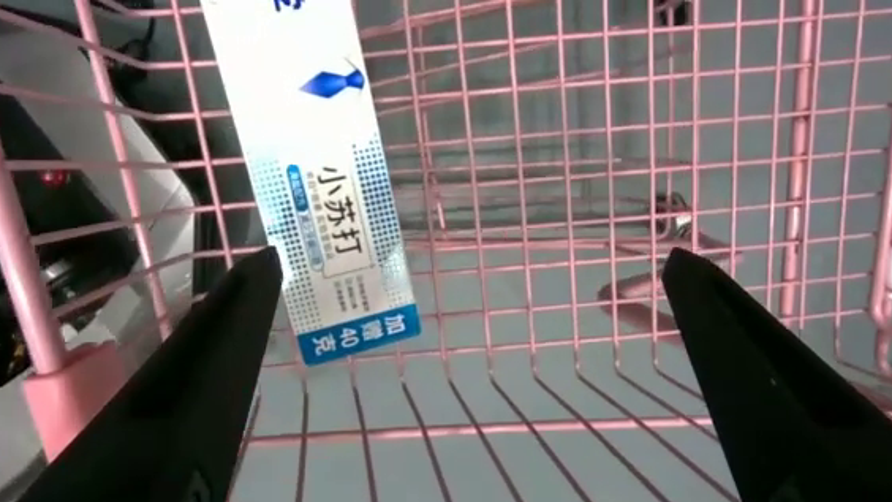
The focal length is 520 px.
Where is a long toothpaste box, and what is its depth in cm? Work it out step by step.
Pixel: (285, 41)
Edge pixels: (252, 184), (382, 148)
Size in pixels = √((382 − 252)² + (184 − 148)²) = 135 px
Physical size ≈ 5.9 cm
Distance from the camera = focal length × physical size ÷ size in pixels = 520 × 5.9 ÷ 135 = 22.7 cm
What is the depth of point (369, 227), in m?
0.24
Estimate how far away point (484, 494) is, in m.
0.99
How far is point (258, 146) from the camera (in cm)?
22.2
